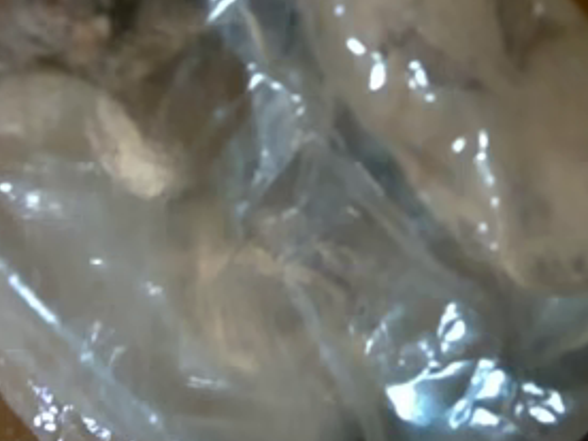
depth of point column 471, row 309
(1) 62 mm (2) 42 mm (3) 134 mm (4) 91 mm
4
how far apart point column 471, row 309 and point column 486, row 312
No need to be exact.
2 mm.
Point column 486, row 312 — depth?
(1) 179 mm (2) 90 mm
2
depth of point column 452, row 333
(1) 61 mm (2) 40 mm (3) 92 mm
3
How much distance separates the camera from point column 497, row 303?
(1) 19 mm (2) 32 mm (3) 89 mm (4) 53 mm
3
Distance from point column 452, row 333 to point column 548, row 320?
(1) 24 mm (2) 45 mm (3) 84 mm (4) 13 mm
4
